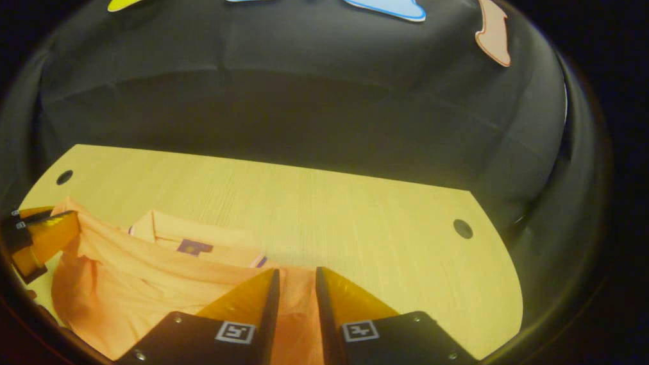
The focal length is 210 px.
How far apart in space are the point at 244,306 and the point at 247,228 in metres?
0.162

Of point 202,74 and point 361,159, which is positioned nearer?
point 202,74

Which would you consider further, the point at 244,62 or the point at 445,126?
the point at 445,126

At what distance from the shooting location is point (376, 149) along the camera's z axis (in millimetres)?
379

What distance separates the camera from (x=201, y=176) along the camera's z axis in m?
0.286

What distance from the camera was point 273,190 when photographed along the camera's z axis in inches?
11.87

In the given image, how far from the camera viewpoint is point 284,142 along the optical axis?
0.355 meters

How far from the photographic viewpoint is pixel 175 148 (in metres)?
0.326

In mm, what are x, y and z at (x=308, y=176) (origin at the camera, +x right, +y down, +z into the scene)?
(-28, -12, 349)

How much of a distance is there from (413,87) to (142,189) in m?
0.497

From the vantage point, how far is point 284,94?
0.302 metres

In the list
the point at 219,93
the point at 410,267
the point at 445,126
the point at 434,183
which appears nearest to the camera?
the point at 410,267

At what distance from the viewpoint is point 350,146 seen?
0.372 metres

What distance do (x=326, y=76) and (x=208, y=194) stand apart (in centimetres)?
27.7

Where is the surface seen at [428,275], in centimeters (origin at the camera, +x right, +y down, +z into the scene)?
(14.8, 14.3, 23.0)

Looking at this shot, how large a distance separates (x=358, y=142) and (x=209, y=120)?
27.4cm

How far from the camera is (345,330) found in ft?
0.206
